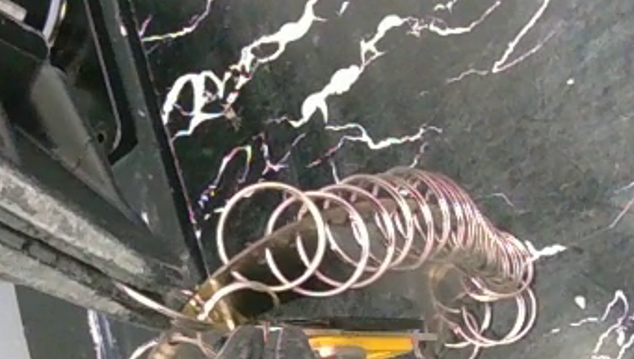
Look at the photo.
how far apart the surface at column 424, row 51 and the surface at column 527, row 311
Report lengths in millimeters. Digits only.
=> 97
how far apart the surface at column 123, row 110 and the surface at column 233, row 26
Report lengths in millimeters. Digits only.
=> 72
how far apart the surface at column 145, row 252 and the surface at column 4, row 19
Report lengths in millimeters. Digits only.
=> 80
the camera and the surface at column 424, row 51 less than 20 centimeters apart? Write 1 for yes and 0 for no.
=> 0
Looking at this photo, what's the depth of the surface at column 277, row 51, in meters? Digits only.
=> 0.328
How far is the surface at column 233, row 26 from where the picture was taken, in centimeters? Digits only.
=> 34.6
